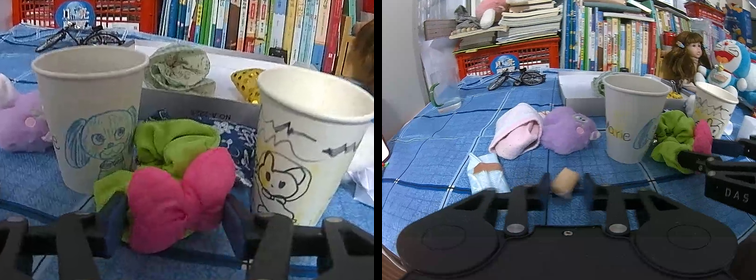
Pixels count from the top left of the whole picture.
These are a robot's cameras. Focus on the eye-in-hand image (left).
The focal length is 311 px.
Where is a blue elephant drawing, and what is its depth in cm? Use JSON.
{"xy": [108, 137], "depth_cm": 18.9}
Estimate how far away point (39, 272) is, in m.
0.14
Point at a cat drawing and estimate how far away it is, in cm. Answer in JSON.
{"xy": [280, 181], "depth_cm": 17.0}
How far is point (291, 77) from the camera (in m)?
0.20
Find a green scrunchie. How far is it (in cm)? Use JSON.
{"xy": [173, 143], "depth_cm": 18.0}
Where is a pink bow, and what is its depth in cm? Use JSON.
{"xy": [180, 198], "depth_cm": 12.9}
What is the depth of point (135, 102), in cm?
19.4
